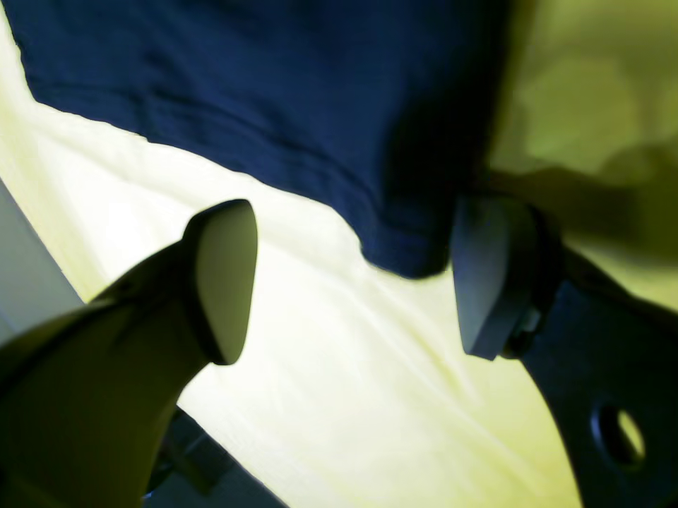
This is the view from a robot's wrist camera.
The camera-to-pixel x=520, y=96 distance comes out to 10 cm.
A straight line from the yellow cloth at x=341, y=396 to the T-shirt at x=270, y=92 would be 21 cm long.
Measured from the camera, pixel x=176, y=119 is 21 cm away.
